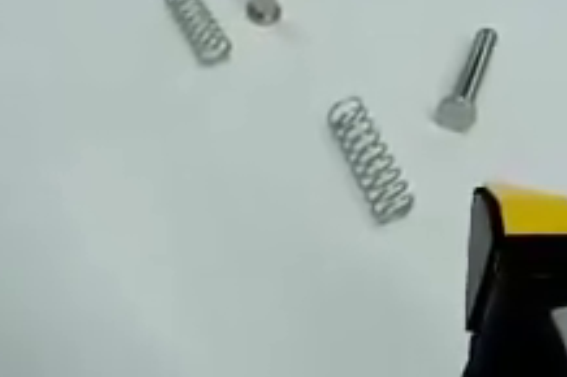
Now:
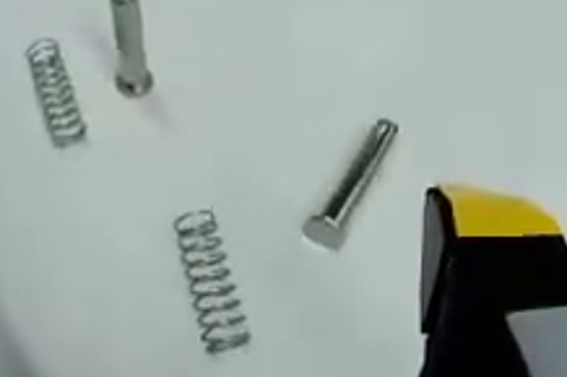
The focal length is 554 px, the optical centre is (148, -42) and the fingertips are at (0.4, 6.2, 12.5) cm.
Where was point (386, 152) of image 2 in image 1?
[490, 52]
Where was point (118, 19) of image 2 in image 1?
out of view
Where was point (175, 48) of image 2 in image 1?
out of view
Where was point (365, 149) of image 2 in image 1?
[474, 50]
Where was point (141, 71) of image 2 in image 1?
[271, 2]
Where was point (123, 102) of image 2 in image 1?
[257, 29]
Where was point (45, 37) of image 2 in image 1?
out of view
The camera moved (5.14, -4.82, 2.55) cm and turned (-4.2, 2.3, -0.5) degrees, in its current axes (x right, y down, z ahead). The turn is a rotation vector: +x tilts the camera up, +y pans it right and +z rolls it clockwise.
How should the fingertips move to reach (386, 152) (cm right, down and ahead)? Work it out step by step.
In image 1: (490, 52)
Lens distortion: large, but it mostly cancels out here
Without the rotation = (490, 52) rotated by (4.2, -2.3, 0.5) degrees = (456, 12)
Shift in y = 12 − 152 = -140 px
Pixels from centre = 12 − (-42) = 54 px
Depth = (focal length × move down − pixels from centre × move ahead) / shift = (554 × (-4.82) − 54 × 2.55) / (-140) = (-2670.28 − 137.7) / (-140) = -2807.98 / (-140) = 20.1 cm
Right of the camera ≈ 9.7 cm
Down from the camera ≈ 7.9 cm
From the fingertips = (right, down, depth) − fingertips = (9.7, 7.9, 20.1) − (0.4, 6.2, 12.5) = (9.3, 1.7, 7.6) cm
Between the fingers? no
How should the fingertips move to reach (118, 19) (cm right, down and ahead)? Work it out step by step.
In image 1: out of view, so can't triangulate
Depth by eye ≈ 21.5 cm
Right of the camera = (x − centre x) × depth / focal length = (118 − 148) × 21.5 / 554 = -1.2 cm
Down from the camera = (y − centre y) × depth / focal length = (19 − (-42)) × 21.5 / 554 = 2.4 cm
From the fingertips = (right, down, depth) − fingertips = (-1.2, 2.4, 21.5) − (0.4, 6.2, 12.5) = (-1.6, -3.8, 9.0) cm
Between the fingers? no
